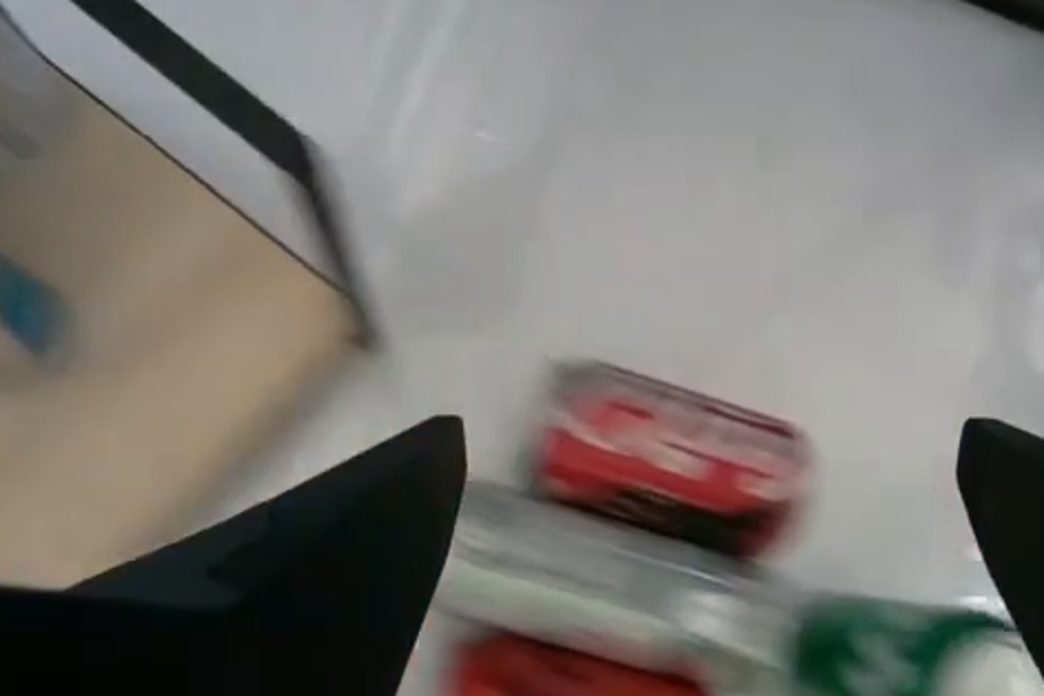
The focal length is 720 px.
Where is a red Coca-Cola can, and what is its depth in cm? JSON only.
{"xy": [668, 455], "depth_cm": 30.0}
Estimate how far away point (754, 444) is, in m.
0.31
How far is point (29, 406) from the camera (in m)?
0.27
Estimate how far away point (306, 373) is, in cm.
30.3
